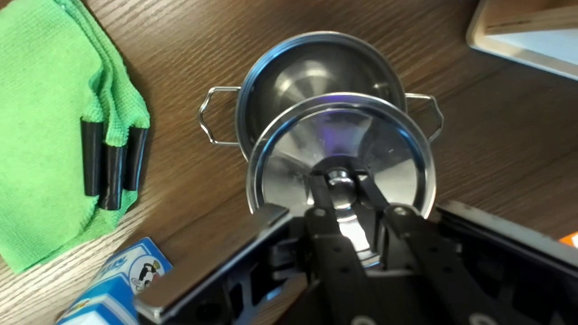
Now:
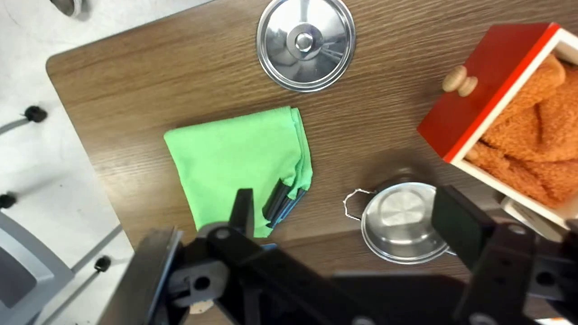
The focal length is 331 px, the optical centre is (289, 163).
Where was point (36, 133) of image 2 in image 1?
out of view
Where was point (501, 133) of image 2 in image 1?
out of view
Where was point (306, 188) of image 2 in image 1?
[144, 123]
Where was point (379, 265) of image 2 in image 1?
hidden
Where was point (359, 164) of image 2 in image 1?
[211, 53]
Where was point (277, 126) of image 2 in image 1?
[38, 22]
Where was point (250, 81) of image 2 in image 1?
out of view
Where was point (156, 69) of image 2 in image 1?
out of view
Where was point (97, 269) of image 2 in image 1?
out of view
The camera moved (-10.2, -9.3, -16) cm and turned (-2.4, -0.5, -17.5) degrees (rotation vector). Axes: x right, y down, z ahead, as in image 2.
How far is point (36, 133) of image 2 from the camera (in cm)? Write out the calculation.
Same point in image 1: out of view, so can't triangulate
Depth by eye ≈ 124.8 cm
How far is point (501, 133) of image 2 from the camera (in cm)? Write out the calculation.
Same point in image 1: out of view, so can't triangulate
Depth by eye ≈ 28.2 cm
